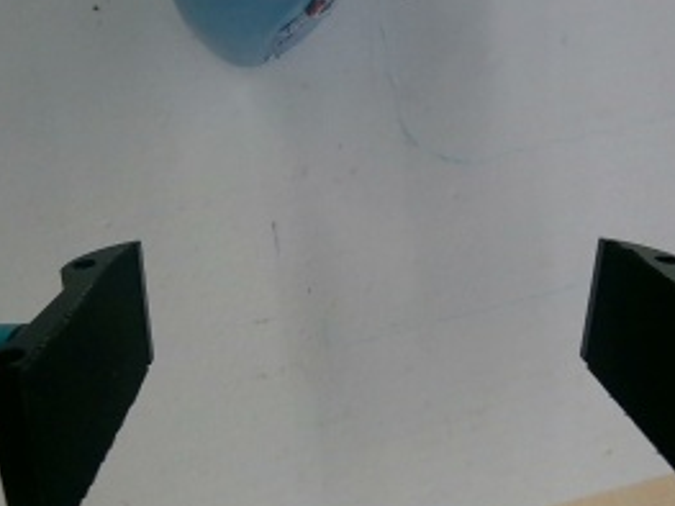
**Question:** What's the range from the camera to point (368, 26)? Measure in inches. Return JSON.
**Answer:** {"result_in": 9.2}

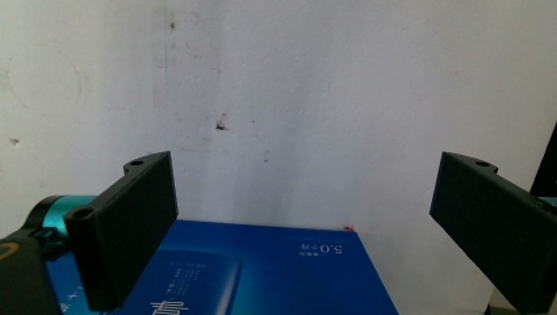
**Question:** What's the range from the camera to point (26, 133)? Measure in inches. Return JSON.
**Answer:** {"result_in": 8.4}

